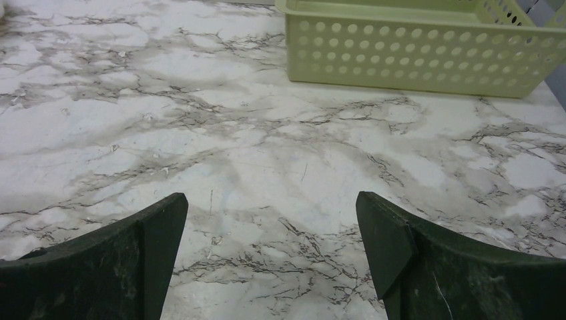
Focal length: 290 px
How far away from the viewer does the basket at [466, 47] sit? Answer in inches. Answer: The basket is at a depth of 10.6 inches.
Sideways adjustment for the basket? Answer in inches. Answer: The arm's lateral step to align the jaws with the basket is 7.1 inches to the right.
